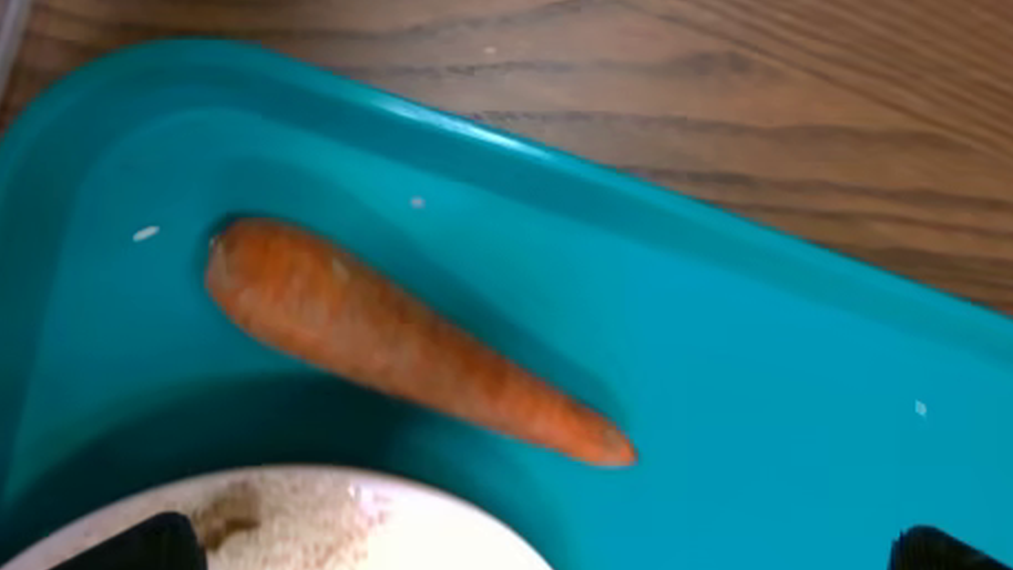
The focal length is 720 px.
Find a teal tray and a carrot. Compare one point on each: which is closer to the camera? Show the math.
Teal tray: pixel (843, 409), depth ~ 25.1 cm
Carrot: pixel (307, 298), depth ~ 16.3 cm
Comparison: 16.3 < 25.1
Closer: carrot
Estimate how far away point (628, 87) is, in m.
0.206
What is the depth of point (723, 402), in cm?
23.6
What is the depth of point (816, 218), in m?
0.234
